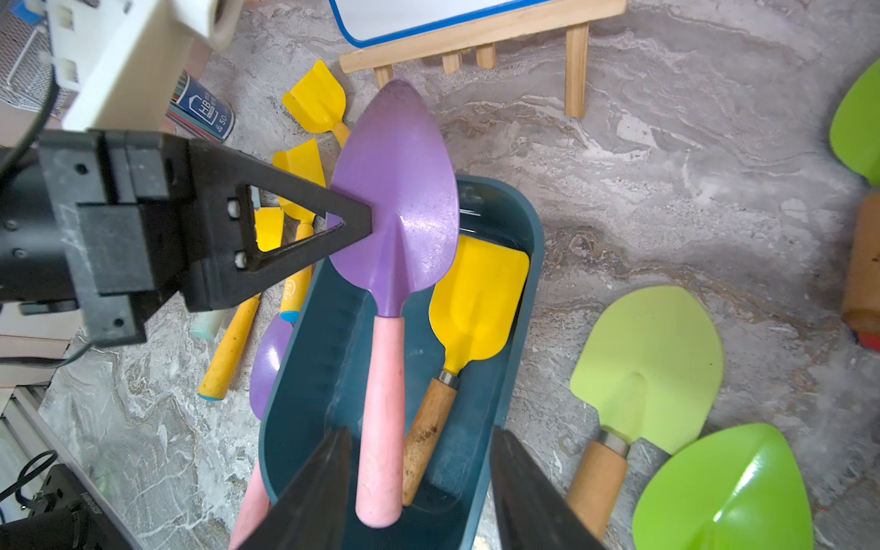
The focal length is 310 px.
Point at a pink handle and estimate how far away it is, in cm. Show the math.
Pixel: (382, 405)
Endpoints: (363, 421), (404, 423)
Size in pixels = √((404 - 363)² + (423 - 421)²) = 41 px
True size ≈ 2.2 cm
Depth = focal length × true size / size in pixels = 310 × 2.2 / 41 = 16.6 cm
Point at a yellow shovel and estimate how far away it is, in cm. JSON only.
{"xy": [476, 294], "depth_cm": 24.8}
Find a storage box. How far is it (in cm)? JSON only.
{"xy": [323, 357], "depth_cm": 26.8}
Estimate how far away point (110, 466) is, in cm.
37.1
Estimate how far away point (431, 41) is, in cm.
24.7
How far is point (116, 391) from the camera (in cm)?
40.3
